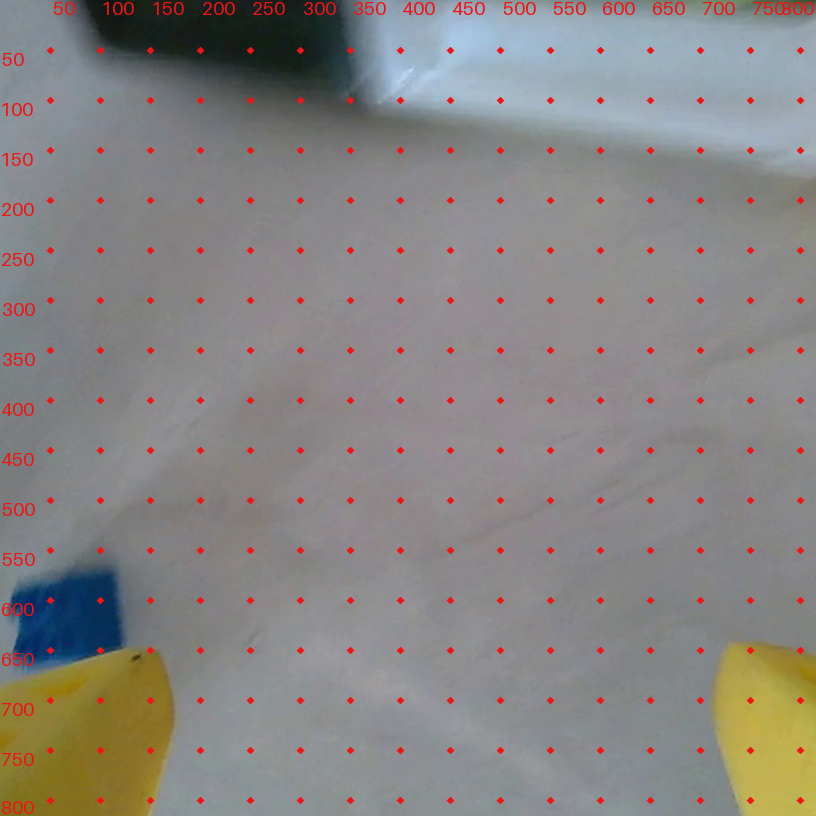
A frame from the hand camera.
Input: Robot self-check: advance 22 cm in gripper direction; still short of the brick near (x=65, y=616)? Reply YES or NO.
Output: NO
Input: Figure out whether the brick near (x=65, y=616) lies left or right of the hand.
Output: Left!
